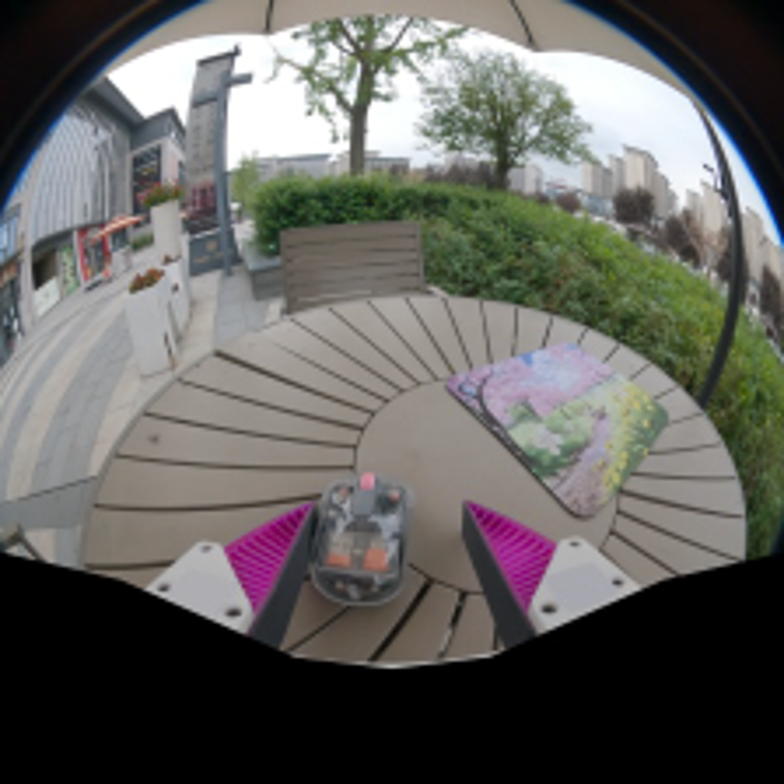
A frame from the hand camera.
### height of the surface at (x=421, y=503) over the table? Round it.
around 0 cm

